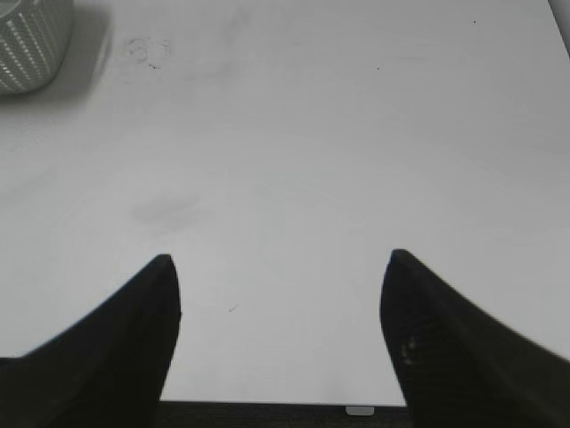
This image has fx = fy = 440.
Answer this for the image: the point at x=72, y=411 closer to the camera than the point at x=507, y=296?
yes
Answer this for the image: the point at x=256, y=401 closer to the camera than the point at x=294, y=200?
yes
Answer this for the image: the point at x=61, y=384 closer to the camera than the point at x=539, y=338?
yes
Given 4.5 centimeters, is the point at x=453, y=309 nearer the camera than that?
no
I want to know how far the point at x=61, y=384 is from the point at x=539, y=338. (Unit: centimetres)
32.8 centimeters
